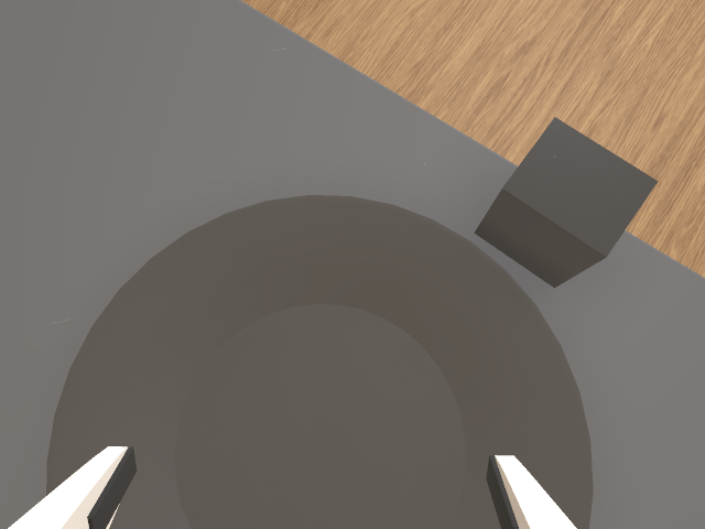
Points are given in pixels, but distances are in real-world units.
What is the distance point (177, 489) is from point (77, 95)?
0.206 metres

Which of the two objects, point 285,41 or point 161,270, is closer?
point 161,270

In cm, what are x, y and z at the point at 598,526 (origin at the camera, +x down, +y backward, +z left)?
(11.1, -23.1, -10.5)

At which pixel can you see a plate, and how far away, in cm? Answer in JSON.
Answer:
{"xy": [323, 378], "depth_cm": 24.6}

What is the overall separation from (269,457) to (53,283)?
13.5 cm

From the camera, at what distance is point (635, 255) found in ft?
0.847

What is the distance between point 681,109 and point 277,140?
4.102ft

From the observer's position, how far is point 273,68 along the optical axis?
0.288 m

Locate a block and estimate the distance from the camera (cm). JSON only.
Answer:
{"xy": [564, 205], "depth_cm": 20.4}

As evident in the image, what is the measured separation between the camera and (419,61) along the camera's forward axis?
1270mm

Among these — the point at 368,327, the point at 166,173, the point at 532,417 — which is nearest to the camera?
the point at 532,417

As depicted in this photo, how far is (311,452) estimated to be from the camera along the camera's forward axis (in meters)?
0.238

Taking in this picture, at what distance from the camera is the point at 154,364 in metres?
0.243

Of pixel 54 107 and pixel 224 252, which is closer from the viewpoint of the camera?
pixel 224 252

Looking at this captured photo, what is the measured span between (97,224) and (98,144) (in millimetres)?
43

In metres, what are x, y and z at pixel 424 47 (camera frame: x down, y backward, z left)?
(-0.507, -1.277, -0.169)

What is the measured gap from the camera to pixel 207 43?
0.962 feet

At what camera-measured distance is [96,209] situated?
27.3 cm

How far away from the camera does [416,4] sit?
4.283ft
